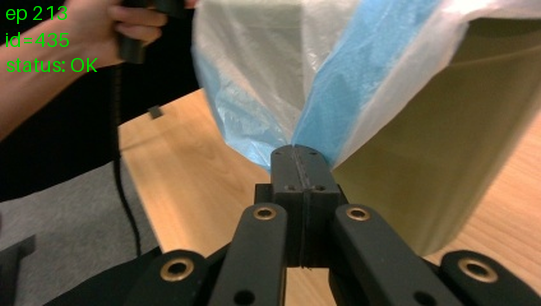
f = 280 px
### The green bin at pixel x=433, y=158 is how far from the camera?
14.6 cm

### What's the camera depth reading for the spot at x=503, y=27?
10.1 cm

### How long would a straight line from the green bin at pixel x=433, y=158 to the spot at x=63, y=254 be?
140.4 cm

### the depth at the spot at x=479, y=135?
13.5 cm

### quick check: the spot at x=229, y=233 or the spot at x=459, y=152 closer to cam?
the spot at x=459, y=152

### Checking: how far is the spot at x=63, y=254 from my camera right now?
111.8 cm

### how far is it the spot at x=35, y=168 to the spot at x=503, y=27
132.6 cm

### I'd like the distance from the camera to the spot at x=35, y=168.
101.7 cm

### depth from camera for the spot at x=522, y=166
26.4 cm

